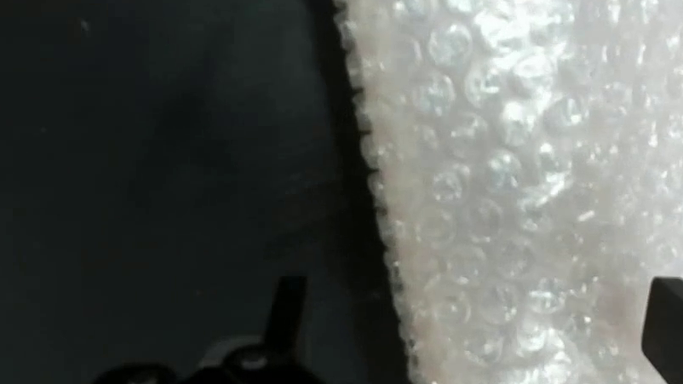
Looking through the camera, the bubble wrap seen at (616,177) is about 0.20m away.
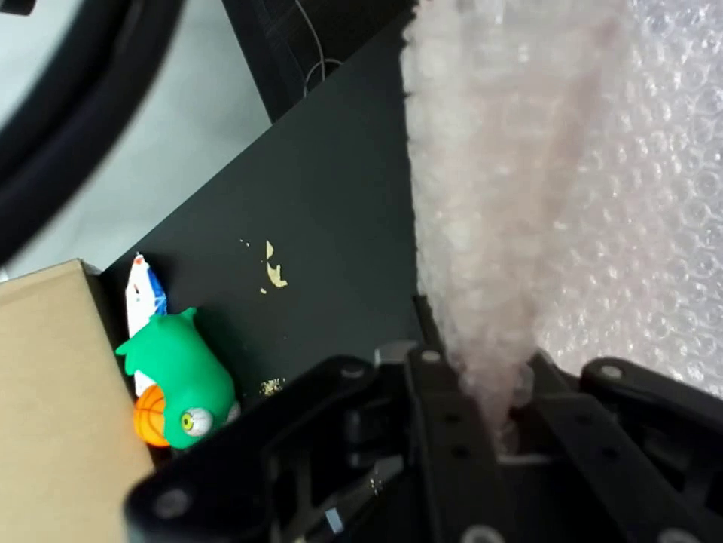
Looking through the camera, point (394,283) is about 0.39m away.
